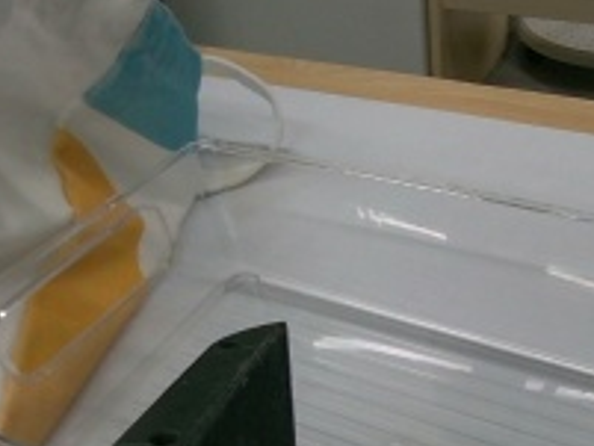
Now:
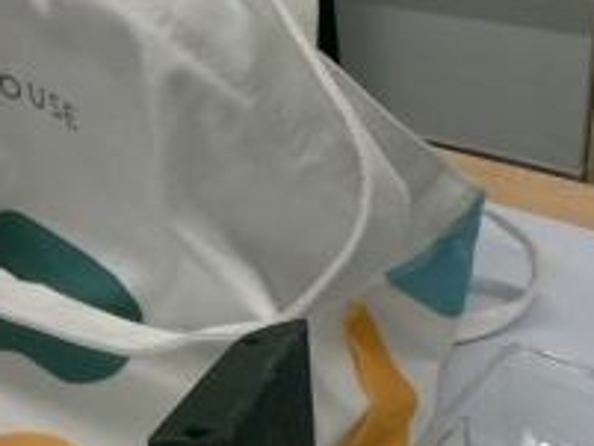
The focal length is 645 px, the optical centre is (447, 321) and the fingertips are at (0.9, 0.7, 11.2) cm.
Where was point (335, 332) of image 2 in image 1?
[38, 155]
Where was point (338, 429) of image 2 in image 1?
[29, 226]
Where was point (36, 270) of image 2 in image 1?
out of view
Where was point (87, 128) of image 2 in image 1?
out of view
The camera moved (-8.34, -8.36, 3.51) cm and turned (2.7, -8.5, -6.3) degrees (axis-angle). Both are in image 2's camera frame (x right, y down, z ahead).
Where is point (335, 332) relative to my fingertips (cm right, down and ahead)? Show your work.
Match in image 1: (38, 155)
Lens distortion: small
Without the rotation = (38, 155) rotated by (-2.7, 8.5, 6.3) degrees = (182, 163)
Parallax in y = 163 - 332 = -169 px
Pixels from centre = 163 - 321 = -158 px
Depth = (focal length · move down - pixels from centre · move ahead) / parallax = (645 · (-8.36) - (-158) · 3.51) / (-169) = (-5392.2 - (-554.58)) / (-169) = -4837.62 / (-169) = 28.6 cm
Right of the camera = (x - centre x) · depth / focal length = (335 - 447) · 28.6 / 645 = -5.0 cm
Down from the camera = (y - centre y) · depth / focal length = (332 - 321) · 28.6 / 645 = 0.5 cm
Offset = (right, down, depth) - fingertips = (-5.0, 0.5, 28.6) - (0.9, 0.7, 11.2) = (-5.9, -0.2, 17.4) cm
If I closed now, would that point be between the fingertips? no
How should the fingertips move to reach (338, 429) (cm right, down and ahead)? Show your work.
Match in image 1: (29, 226)
Lens distortion: small
Without the rotation = (29, 226) rotated by (-2.7, 8.5, 6.3) degrees = (166, 226)
Parallax in y = 226 - 429 = -203 px
Pixels from centre = 226 - 321 = -95 px
Depth = (focal length · move down - pixels from centre · move ahead) / parallax = (645 · (-8.36) - (-95) · 3.51) / (-203) = (-5392.2 - (-333.45)) / (-203) = -5058.75 / (-203) = 24.9 cm
Right of the camera = (x - centre x) · depth / focal length = (338 - 447) · 24.9 / 645 = -4.2 cm
Down from the camera = (y - centre y) · depth / focal length = (429 - 321) · 24.9 / 645 = 4.2 cm
Offset = (right, down, depth) - fingertips = (-4.2, 4.2, 24.9) - (0.9, 0.7, 11.2) = (-5.1, 3.5, 13.7) cm
If I closed now, would that point be between the fingertips? no
